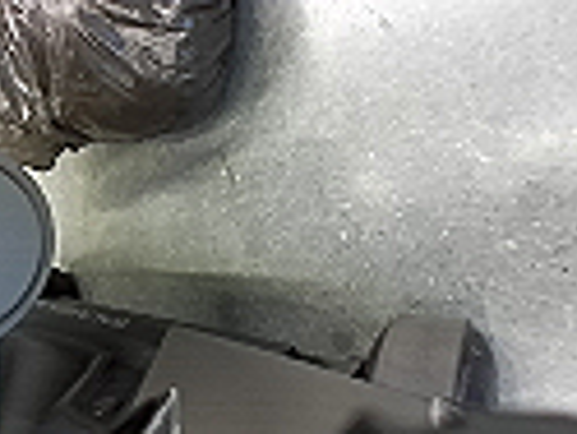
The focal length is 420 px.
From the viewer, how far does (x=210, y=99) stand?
435 millimetres

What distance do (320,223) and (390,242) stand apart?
7.0 cm

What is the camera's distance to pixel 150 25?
34.5 centimetres

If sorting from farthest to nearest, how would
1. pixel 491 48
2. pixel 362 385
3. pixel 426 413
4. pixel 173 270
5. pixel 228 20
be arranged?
pixel 173 270
pixel 228 20
pixel 491 48
pixel 362 385
pixel 426 413

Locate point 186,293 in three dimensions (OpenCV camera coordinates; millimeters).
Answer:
(-130, 98, 524)

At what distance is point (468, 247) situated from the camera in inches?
14.31

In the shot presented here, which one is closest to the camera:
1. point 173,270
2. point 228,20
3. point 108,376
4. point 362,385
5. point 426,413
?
point 426,413

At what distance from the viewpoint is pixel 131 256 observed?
0.571 meters

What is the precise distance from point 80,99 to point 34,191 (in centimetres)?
15.4

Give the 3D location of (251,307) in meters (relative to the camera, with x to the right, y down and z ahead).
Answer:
(-0.043, 0.103, 0.476)

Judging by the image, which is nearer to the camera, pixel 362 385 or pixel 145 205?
pixel 362 385

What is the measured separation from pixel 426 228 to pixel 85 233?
19.54 inches

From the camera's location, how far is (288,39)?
0.424m

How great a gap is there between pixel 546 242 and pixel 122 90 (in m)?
0.378

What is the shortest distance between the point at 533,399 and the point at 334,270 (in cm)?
18.8

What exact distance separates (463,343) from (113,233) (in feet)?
1.569

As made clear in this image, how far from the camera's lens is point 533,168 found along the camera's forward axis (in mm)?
338

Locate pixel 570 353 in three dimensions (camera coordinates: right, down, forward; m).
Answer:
(0.211, 0.103, 0.336)

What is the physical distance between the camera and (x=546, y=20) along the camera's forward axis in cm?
32.7

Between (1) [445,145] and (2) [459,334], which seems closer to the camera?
(2) [459,334]

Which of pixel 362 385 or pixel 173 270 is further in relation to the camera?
pixel 173 270

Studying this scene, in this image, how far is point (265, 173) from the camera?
0.451 metres

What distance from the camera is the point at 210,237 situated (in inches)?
19.58
